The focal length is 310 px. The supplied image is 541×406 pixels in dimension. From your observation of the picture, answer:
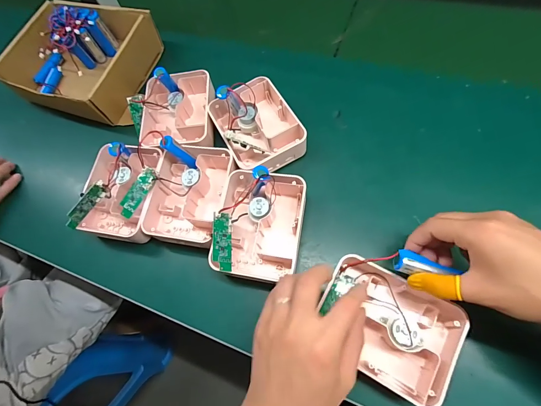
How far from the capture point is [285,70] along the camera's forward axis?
482 mm

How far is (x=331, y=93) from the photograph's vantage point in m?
0.467

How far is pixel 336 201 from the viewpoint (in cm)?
41.2

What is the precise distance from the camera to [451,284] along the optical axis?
273 millimetres

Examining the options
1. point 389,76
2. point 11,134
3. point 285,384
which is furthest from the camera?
point 11,134

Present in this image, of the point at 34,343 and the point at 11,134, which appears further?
the point at 11,134

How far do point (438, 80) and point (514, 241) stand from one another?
298 mm

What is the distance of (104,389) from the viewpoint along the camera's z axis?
0.922m

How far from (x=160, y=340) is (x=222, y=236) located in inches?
30.76

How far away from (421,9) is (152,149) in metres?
0.501

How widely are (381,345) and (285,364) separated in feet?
0.447

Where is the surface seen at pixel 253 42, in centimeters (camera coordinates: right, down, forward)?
(-3.0, -27.8, 52.7)

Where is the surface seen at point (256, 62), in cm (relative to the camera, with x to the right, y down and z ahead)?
(-2.3, -22.7, 49.5)

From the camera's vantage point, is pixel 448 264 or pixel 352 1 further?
pixel 352 1

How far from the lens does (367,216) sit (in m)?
0.400

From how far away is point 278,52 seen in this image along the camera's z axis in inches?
19.89

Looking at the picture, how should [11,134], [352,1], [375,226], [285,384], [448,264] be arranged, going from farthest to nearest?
1. [11,134]
2. [352,1]
3. [375,226]
4. [448,264]
5. [285,384]

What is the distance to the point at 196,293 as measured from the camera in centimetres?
38.2

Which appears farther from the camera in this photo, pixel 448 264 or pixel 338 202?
pixel 338 202

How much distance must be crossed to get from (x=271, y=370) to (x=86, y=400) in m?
0.934

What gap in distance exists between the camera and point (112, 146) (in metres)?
0.394

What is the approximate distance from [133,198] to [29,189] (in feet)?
2.007

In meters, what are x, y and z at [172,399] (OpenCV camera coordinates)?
(-0.334, 0.668, 1.053)
